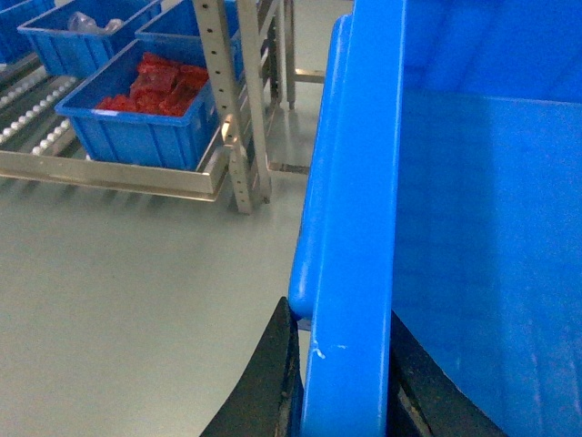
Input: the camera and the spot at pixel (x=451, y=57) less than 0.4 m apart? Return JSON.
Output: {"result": true}
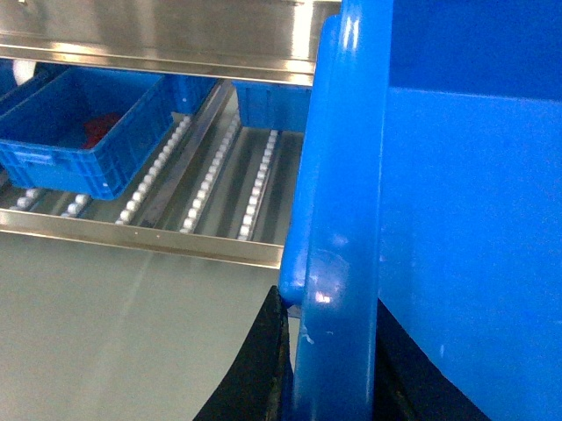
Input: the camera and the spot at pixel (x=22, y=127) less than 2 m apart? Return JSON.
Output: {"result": true}
